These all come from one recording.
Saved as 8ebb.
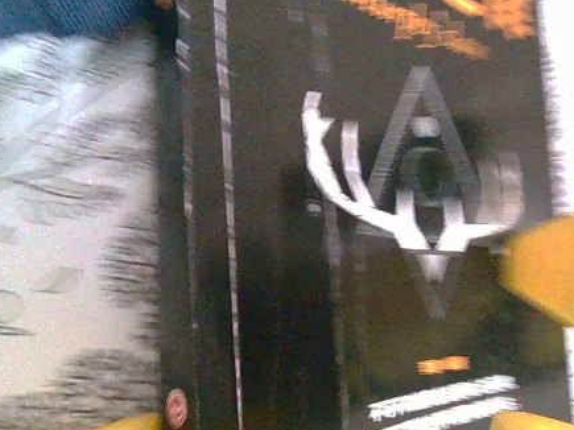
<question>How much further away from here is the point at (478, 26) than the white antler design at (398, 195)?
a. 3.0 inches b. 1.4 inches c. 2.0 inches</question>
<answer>b</answer>
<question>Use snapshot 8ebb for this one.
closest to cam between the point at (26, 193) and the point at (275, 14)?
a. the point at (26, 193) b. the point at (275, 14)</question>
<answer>a</answer>
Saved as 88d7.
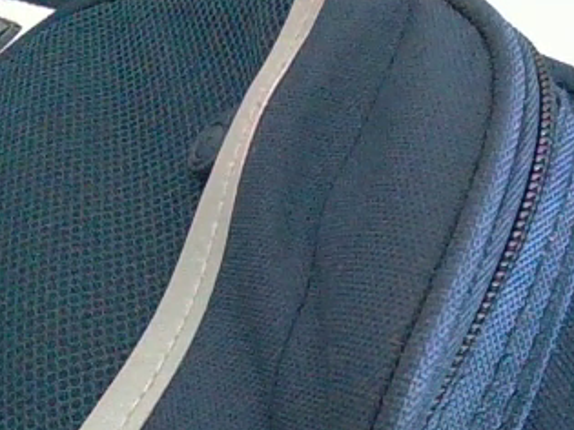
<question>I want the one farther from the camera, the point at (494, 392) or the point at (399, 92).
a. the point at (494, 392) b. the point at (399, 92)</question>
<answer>b</answer>
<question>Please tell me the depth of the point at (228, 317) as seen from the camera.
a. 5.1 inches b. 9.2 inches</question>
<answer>a</answer>
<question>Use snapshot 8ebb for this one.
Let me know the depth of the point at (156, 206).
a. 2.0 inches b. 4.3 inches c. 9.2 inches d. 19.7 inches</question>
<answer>b</answer>
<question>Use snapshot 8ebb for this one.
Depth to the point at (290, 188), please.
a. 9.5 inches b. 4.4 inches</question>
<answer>b</answer>
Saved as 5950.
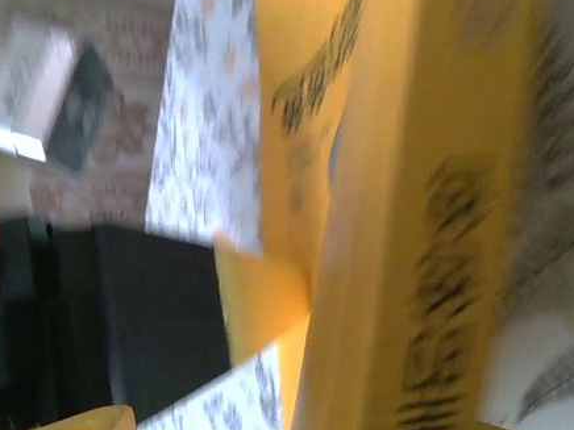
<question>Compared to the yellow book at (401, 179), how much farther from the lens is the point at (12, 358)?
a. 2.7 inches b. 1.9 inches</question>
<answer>a</answer>
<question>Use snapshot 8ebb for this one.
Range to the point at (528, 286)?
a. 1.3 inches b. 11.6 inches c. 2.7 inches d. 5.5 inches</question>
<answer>d</answer>
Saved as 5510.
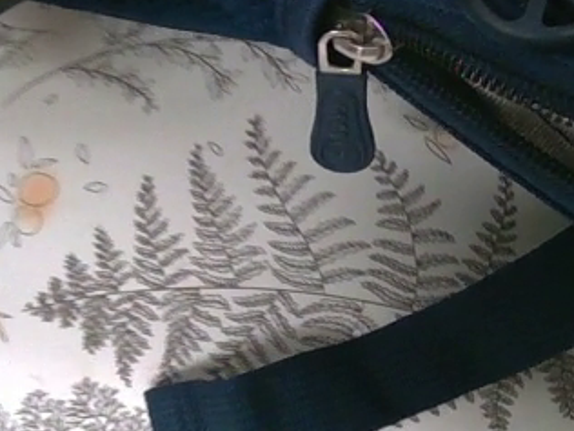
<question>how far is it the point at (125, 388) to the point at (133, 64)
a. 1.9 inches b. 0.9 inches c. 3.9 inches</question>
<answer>c</answer>
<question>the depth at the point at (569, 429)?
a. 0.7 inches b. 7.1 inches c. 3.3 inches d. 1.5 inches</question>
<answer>b</answer>
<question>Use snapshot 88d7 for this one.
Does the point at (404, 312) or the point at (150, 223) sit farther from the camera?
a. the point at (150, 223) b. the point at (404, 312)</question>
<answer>a</answer>
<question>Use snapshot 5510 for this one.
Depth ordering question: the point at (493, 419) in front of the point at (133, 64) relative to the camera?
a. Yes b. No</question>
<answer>a</answer>
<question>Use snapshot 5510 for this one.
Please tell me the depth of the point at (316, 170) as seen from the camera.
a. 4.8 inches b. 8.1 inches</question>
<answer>b</answer>
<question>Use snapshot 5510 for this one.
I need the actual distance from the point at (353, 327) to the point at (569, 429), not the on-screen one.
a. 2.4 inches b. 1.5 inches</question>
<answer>a</answer>
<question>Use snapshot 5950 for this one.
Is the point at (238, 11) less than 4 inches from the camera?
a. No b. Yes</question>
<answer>a</answer>
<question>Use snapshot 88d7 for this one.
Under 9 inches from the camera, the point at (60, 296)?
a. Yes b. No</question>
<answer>a</answer>
